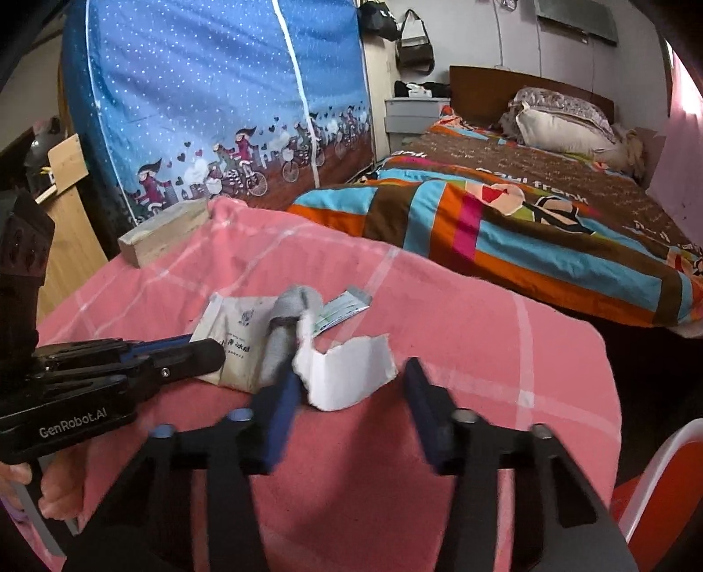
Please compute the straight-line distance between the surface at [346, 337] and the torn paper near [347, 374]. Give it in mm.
~30 mm
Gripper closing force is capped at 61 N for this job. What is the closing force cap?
61 N
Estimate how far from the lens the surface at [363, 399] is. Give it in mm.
~115 mm
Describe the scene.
Dark gripper jaws reach over a pink cloth with white lines, where a torn white piece, a pale packet and a few other small items lie. Another gripper, marked GenRobot.AI, comes in from the left with a hand near it. Behind are a bed with a colorful striped cover and a blue curtain printed with cartoon cyclists.
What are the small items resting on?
They are resting on a pink cloth with white lines.
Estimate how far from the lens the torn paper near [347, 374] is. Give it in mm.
~120 mm
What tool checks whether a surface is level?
A spirit level
